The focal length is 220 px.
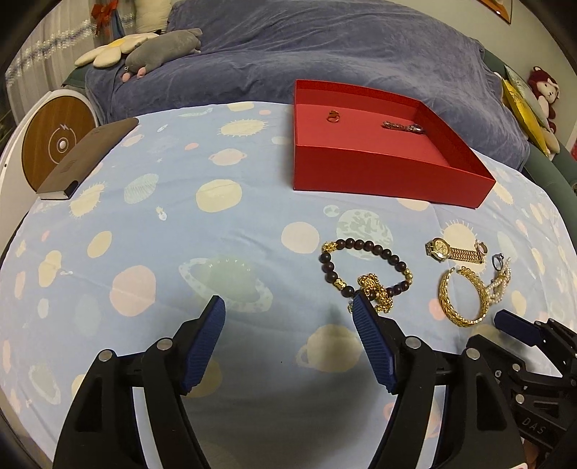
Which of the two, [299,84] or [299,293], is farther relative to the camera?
[299,84]

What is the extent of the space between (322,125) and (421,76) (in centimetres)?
91.3

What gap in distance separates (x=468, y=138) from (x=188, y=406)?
1106mm

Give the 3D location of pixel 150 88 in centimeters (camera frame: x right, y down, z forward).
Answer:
(-57.1, -63.1, 61.7)

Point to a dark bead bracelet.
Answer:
(364,271)

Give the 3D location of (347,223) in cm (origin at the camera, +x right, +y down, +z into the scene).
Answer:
(4.9, -1.7, 18.6)

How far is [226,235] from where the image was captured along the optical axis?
175 millimetres

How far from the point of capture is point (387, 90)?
60.1 centimetres

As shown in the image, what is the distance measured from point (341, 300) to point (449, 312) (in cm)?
9.4

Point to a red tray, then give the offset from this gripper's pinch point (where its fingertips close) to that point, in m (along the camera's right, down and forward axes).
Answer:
(386, 177), offset (0.090, -0.096, 0.059)

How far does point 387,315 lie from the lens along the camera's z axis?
0.14 meters

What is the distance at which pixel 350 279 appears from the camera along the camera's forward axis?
6.22 inches

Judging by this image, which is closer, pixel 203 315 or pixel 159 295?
pixel 203 315

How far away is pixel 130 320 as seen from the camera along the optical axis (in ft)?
0.42

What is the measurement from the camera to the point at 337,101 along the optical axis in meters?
0.33

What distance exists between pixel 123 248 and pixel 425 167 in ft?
0.95

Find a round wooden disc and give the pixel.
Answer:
(58, 141)

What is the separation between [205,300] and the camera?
14.3 cm

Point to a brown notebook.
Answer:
[87,159]

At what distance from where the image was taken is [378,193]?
20.7 cm

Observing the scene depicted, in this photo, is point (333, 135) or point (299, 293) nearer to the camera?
point (299, 293)
